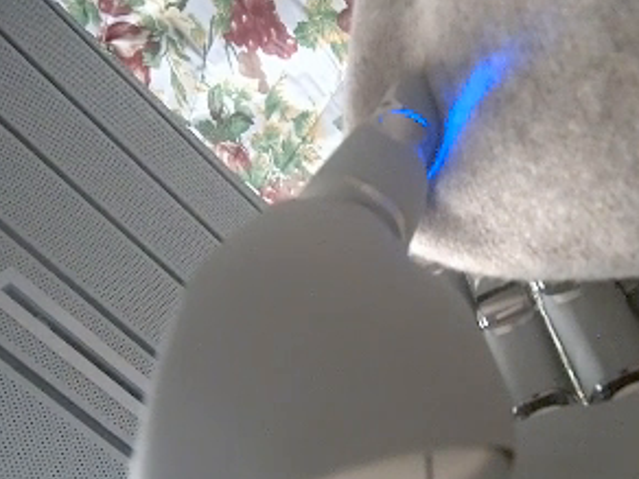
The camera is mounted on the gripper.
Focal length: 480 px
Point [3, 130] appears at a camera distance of 141 centimetres.
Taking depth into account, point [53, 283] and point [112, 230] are 20 centimetres apart.
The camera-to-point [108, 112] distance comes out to 161 centimetres.
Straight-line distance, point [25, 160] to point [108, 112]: 29 centimetres.
